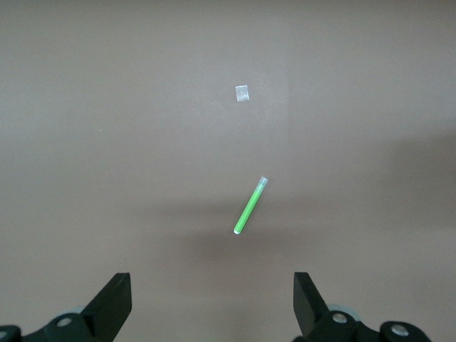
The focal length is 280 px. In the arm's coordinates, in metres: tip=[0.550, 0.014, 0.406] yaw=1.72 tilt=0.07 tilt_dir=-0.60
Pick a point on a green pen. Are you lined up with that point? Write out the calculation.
Green pen: pixel (250, 206)
Where the gripper would land: (235, 176)
Gap right in the picture ~ 0.031 m
Gap up in the picture ~ -0.061 m
Picture right, in the arm's axes = (cos(yaw), sin(yaw)) = (cos(1.72), sin(1.72)) = (-0.149, 0.989)
Picture up, in the arm's axes = (-sin(yaw), cos(yaw)) = (-0.989, -0.149)
Move = gap right * picture right + gap up * picture up = 0.031 * (-0.149, 0.989) + (-0.061) * (-0.989, -0.149) = (0.056, 0.040) m
Target = tip + move = (0.550, 0.014) + (0.056, 0.040) = (0.606, 0.054) m
Length of the move = sqrt(0.056**2 + 0.040**2) = 0.069 m
Lined up (within 0.02 m)? 0.069 >= 0.02, so no
